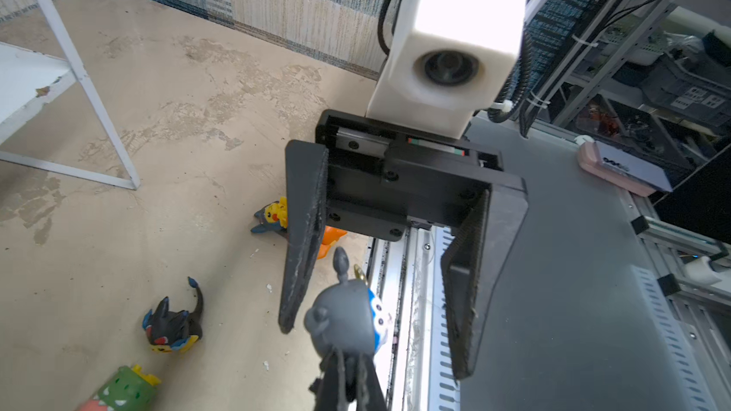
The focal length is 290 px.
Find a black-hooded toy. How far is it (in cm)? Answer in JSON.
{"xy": [172, 329], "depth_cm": 26.2}
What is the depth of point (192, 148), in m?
0.452
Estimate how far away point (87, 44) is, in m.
0.532
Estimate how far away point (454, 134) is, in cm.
16.0
